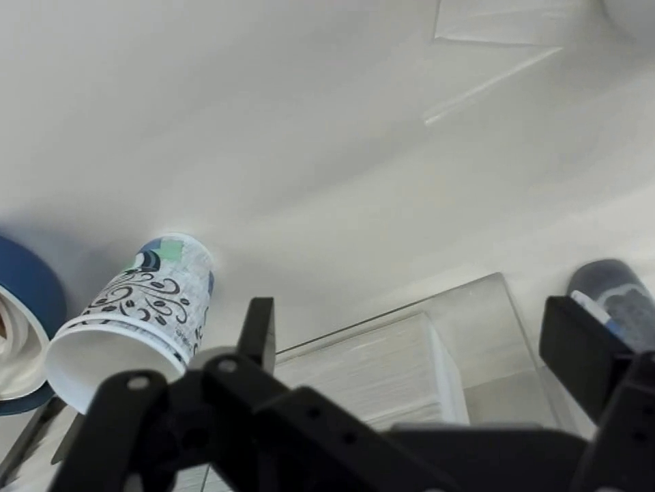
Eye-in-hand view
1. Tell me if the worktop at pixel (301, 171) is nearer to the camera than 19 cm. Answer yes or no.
No.
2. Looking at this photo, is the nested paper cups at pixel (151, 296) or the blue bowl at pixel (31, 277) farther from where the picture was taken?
The blue bowl.
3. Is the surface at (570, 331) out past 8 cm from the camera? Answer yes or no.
Yes.
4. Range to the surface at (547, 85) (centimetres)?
30.7 cm.
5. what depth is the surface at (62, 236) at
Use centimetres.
39.0 cm.
